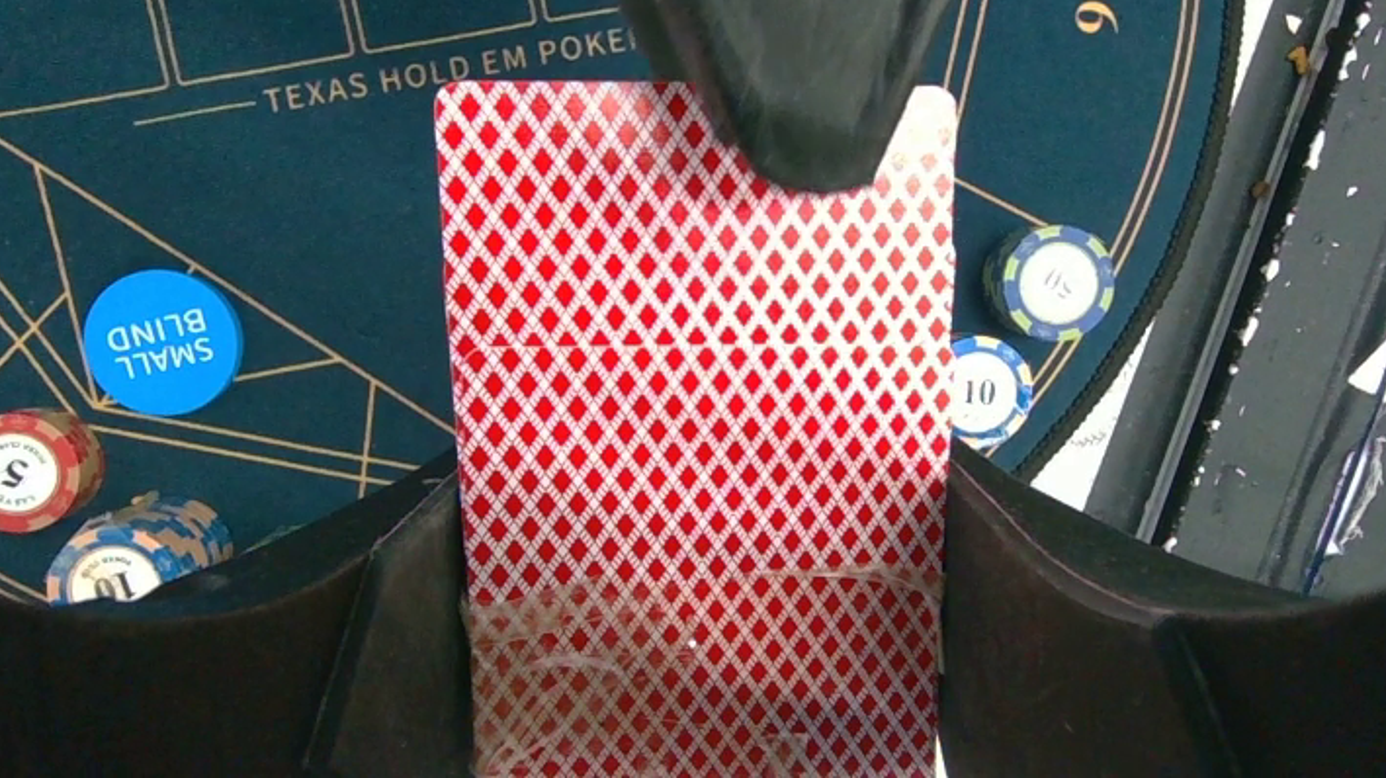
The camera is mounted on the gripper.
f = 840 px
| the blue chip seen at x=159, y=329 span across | 5cm |
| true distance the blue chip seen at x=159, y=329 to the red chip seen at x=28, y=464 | 6cm |
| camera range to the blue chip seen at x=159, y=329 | 28cm |
